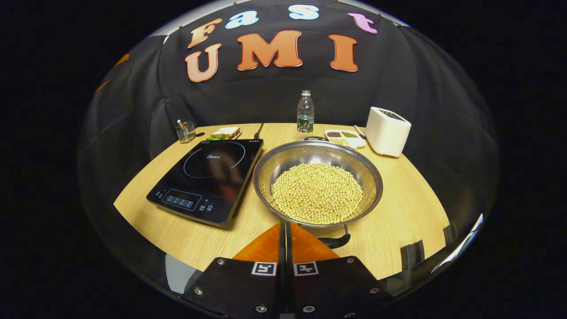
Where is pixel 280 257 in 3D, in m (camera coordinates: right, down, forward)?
(-0.002, 0.070, 0.075)

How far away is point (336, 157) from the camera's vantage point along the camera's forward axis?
0.309 meters

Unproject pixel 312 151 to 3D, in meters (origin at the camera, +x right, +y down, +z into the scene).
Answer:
(0.070, -0.052, 0.318)

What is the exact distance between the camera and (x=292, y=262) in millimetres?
68

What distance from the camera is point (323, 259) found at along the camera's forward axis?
67mm

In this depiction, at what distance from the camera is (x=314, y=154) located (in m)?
0.320

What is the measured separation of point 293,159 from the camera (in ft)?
1.025

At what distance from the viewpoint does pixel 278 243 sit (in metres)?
0.096

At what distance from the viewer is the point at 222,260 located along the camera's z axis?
5.7cm

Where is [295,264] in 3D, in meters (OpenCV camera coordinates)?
(0.007, 0.064, 0.060)

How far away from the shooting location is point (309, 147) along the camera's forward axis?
1.035ft

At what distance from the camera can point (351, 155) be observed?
28.4cm
